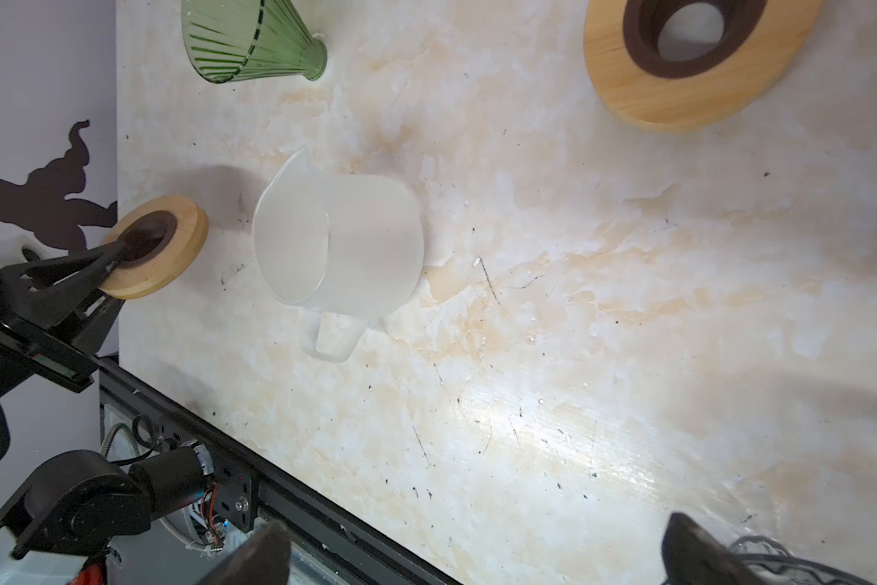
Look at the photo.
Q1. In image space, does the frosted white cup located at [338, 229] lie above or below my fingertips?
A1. In the shot, the frosted white cup located at [338, 229] is above the fingertips.

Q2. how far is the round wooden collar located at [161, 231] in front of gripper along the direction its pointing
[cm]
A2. 27.5 cm ahead.

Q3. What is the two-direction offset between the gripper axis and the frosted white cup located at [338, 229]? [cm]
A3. It's 8.1 cm to the left and 3.0 cm up in the gripper's frame.

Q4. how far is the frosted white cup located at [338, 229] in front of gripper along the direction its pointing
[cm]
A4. Something like 17.0 cm.

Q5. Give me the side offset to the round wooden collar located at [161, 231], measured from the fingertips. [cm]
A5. My estimate is 27.4 cm to the left.

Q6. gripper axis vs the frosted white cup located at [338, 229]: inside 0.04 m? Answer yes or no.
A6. no

